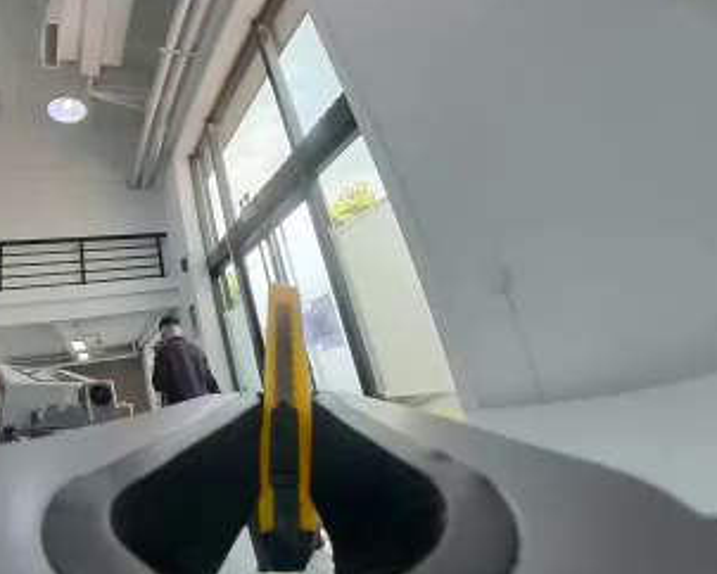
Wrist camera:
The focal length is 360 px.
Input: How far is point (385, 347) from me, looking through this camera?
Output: 2.75 m
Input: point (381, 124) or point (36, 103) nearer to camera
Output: point (381, 124)
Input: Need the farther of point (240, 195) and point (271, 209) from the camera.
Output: point (240, 195)
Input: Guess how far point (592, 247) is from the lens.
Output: 1.25 m
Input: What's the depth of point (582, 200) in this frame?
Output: 1.25 m
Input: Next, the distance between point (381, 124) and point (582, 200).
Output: 1.16 m
